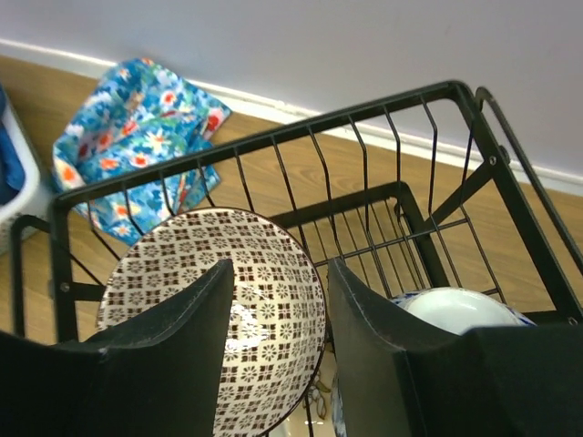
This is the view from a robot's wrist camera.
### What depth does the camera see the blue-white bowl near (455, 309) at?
15.6 centimeters or so.

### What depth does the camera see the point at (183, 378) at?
8.4 centimeters or so.

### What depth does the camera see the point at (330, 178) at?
46.9 centimeters or so.

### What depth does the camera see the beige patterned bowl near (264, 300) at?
21.1 centimeters or so.

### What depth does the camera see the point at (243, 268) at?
21.3 centimeters or so.

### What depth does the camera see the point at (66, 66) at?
57.0 centimeters or so.

